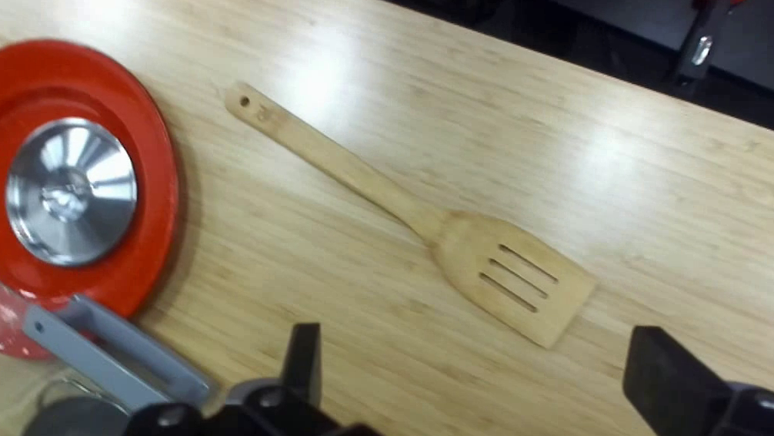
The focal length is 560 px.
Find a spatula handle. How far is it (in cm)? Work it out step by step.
Position in the image: (251, 106)
Endpoints: (228, 90), (439, 228)
Apparent size = √((439 - 228)² + (228 - 90)²) = 252 px
True size ≈ 19.5 cm
Distance = focal length × true size / apparent size = 560 × 19.5 / 252 = 43.3 cm
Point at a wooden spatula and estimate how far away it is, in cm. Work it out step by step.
Position in the image: (512, 274)
Endpoints: (227, 91), (574, 315)
Apparent size = √((574 - 227)² + (315 - 91)²) = 413 px
True size ≈ 30.4 cm
Distance = focal length × true size / apparent size = 560 × 30.4 / 413 = 41.2 cm
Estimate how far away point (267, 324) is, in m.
0.434
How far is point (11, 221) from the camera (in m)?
0.472
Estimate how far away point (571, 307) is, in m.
0.384
